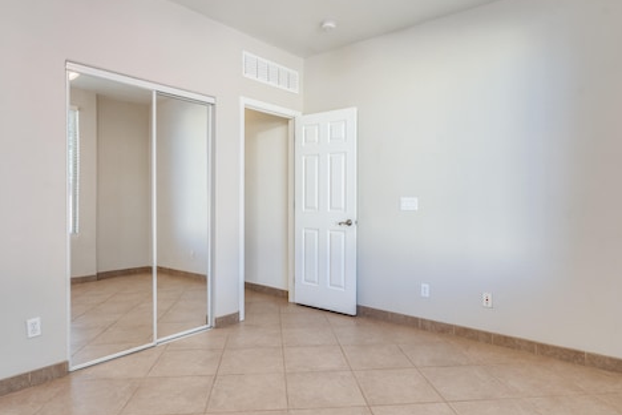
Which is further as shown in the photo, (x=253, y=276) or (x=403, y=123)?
(x=253, y=276)

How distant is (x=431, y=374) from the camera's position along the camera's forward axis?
8.45 feet

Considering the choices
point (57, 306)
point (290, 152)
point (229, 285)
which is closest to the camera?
point (57, 306)

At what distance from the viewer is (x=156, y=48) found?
117 inches

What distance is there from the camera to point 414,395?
2287 mm

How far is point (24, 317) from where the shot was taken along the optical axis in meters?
2.33

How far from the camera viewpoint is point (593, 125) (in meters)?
2.67

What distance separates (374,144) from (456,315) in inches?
72.1

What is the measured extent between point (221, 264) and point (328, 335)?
121cm

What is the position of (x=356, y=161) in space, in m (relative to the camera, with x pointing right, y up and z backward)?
(0.49, 0.49, -3.90)

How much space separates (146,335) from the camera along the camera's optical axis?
3.05 m

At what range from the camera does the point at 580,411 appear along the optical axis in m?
2.13

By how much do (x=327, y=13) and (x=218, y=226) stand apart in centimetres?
219

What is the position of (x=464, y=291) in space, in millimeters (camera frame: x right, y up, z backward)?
(1369, -751, -3279)

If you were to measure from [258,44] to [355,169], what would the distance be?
1.67 m

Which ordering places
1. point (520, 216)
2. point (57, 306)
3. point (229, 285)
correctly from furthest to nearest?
point (229, 285) > point (520, 216) > point (57, 306)

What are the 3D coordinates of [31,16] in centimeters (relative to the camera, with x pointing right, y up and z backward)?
(-180, 123, -232)

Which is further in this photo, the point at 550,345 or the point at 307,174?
the point at 307,174

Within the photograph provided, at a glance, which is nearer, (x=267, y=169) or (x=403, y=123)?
(x=403, y=123)

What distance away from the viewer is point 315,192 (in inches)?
162

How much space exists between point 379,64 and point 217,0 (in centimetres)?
168

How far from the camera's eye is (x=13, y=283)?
228 centimetres

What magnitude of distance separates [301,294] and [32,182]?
9.17 ft
